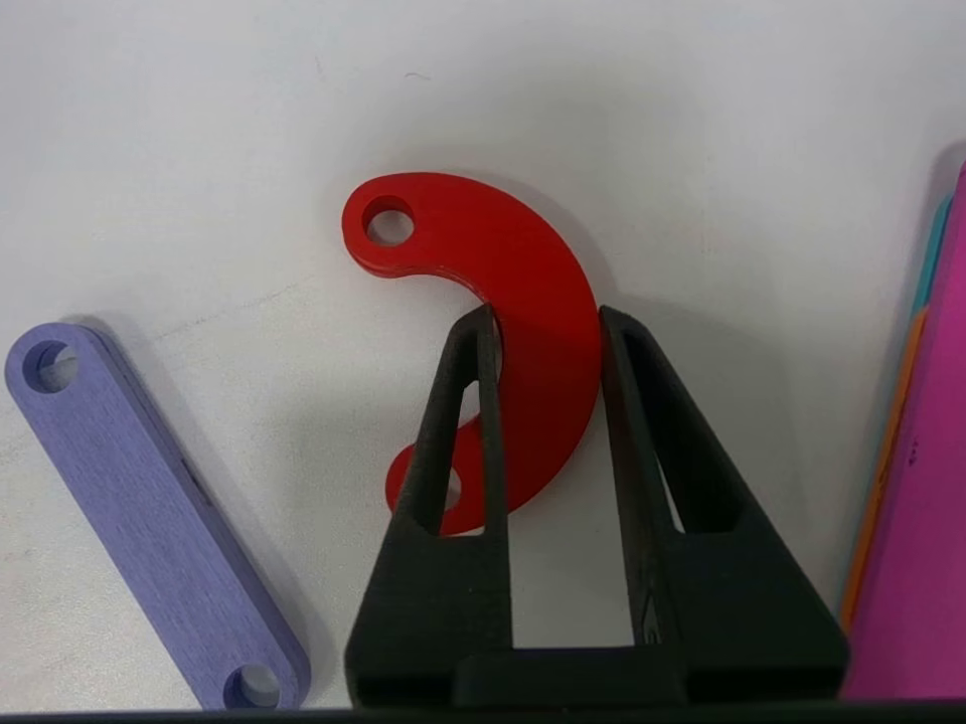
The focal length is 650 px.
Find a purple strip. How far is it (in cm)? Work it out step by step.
Location: (151, 513)
Edges: (107, 552), (205, 493)
Span in pixels = √((205 − 107)² + (552 − 493)²) = 114 px
Physical span ≈ 2.0 cm
Distance from the camera = focal length × physical span ÷ span in pixels = 650 × 2.0 ÷ 114 = 11.4 cm
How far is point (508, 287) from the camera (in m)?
0.115
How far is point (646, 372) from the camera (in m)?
0.106
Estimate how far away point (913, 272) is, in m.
0.125
